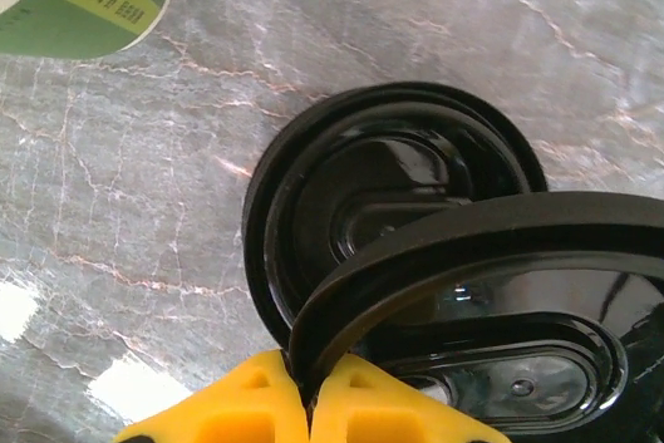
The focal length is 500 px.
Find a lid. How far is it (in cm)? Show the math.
Position in the image: (379, 157)
Opposite edges: (245, 258), (495, 108)
Span in pixels = √((495 - 245)² + (258 - 108)²) = 292 px
True span ≈ 8.2 cm
Distance = focal length × true span / span in pixels = 500 × 8.2 / 292 = 14.0 cm
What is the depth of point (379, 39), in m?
0.17
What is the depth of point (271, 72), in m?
0.17
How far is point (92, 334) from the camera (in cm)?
19.0
